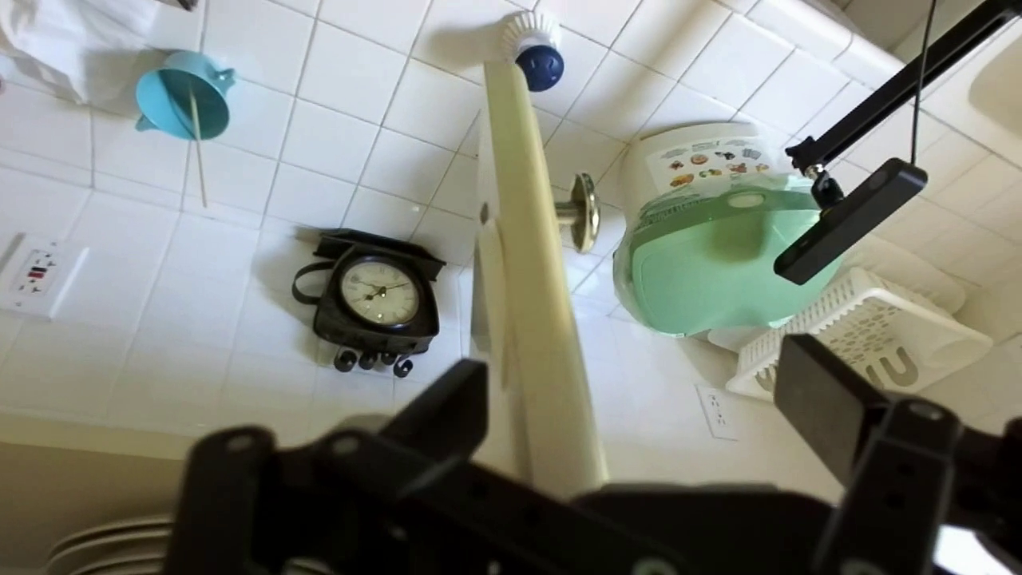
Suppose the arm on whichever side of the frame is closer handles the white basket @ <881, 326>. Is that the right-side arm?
yes
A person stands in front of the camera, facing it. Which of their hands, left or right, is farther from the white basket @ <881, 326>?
right
